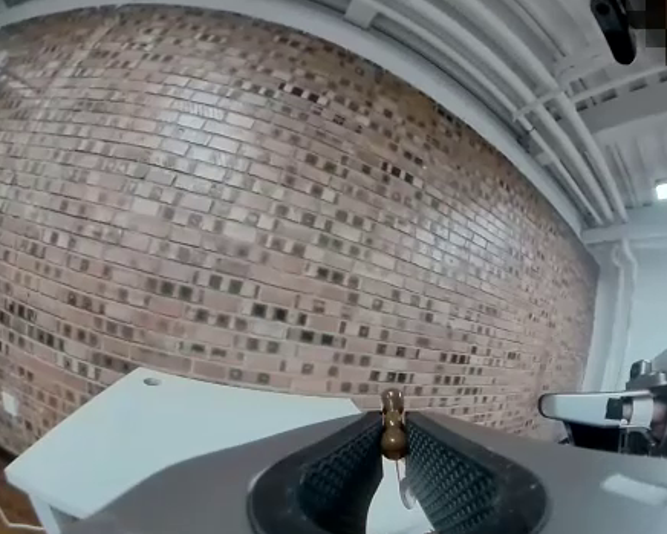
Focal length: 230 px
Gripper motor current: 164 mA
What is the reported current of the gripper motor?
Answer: The reported gripper motor current is 164 mA.
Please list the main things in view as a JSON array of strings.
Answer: ["brick wall", "white tabletop", "black gripper fingers", "object with a glossy brown handle", "white ceiling pipes", "silver and black mechanical equipment"]
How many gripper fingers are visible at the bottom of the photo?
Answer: Two gripper fingers are visible.
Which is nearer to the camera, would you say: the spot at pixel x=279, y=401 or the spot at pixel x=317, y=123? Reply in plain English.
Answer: Closer: the spot at pixel x=279, y=401
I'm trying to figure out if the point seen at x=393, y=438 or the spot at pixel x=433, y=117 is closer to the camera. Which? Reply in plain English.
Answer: The closer one is the point seen at x=393, y=438.
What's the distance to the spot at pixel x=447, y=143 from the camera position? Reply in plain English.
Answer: Looks like 1122 mm.
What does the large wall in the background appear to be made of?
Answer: The wall appears to be made of brick.
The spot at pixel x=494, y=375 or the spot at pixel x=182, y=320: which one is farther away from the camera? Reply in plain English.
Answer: That's the spot at pixel x=494, y=375.
